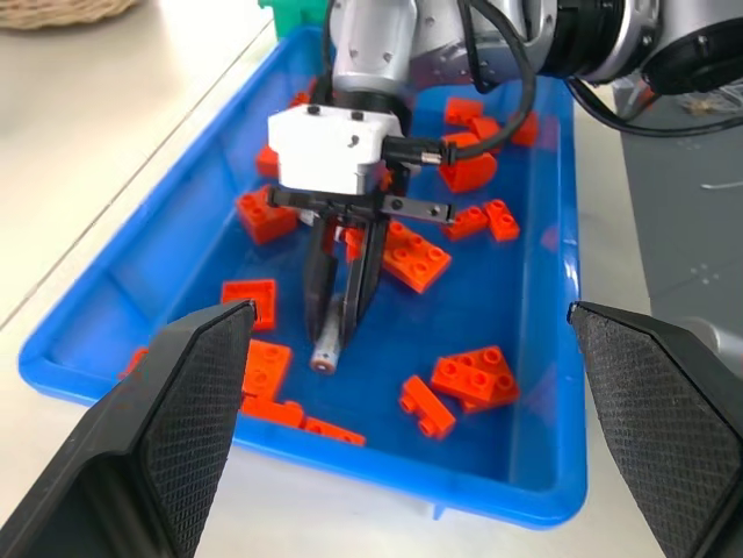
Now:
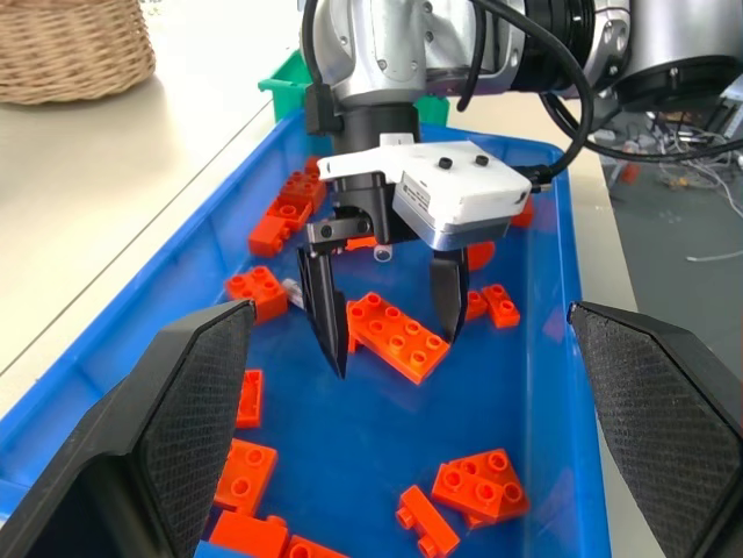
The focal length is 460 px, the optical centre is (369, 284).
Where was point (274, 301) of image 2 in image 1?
[283, 218]
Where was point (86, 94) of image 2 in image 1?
[84, 17]
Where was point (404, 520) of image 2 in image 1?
[407, 405]
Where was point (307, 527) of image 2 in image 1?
[320, 410]
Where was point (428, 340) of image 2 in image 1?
[431, 251]
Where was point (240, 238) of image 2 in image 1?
[249, 159]
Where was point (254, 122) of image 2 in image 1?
[256, 44]
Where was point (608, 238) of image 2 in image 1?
[612, 155]
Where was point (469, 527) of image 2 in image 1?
[465, 410]
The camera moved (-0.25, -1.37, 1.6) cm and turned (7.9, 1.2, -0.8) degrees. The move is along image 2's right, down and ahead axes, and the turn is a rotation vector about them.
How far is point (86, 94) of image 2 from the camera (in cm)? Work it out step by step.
In image 1: (84, 17)
Lens distortion: small
Corrected for the turn = (84, 17) rotated by (-7.9, -1.2, 0.8) degrees = (93, 90)
Shift in x = 93 − 86 = 7 px, too small to triangulate
Depth by eye ≈ 48.7 cm
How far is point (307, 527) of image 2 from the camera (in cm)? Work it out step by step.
In image 1: (320, 410)
Lens distortion: small
Corrected for the turn = (320, 410) rotated by (-7.9, -1.2, 0.8) degrees = (305, 481)
Shift in y = 481 − 527 = -46 px
Pixels from centre = 481 − 284 = 197 px
Depth = (focal length × move down − pixels from centre × move ahead) / shift = (460 × (-1.37) − 197 × 1.6) / (-46) = (-630.2 − 315.2) / (-46) = -945.4 / (-46) = 20.6 cm
